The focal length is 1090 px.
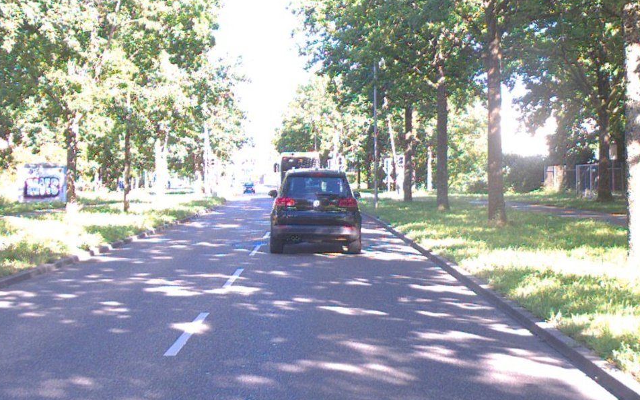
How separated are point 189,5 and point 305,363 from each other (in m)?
24.8

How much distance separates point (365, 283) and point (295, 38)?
86.0ft

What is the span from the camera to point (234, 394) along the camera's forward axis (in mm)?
7805

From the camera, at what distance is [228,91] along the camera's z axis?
57990 mm

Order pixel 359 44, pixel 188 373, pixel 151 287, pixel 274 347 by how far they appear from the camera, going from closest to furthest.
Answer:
pixel 188 373 < pixel 274 347 < pixel 151 287 < pixel 359 44

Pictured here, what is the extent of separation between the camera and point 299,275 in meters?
17.1

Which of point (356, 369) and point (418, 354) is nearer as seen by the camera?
point (356, 369)

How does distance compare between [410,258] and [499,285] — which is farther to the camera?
[410,258]

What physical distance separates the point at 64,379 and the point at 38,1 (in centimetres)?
1294

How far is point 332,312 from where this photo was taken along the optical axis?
12.4m

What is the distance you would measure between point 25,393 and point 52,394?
19 centimetres

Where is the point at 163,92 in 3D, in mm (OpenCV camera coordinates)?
(-6491, -4246, 45274)

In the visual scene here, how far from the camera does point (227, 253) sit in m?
21.8

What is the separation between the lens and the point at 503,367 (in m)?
8.84

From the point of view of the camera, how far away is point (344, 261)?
1977 cm

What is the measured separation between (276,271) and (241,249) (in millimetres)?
5039

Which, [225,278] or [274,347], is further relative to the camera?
[225,278]

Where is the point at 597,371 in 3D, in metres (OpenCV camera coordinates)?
(2.23, 1.31, 8.69)

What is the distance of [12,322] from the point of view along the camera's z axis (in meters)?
12.2

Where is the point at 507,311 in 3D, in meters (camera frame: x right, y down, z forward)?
(2.16, 1.23, 12.52)

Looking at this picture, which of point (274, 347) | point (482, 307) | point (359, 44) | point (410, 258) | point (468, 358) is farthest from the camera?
point (359, 44)

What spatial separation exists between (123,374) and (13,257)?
13051 millimetres

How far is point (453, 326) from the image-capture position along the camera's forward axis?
1132 cm
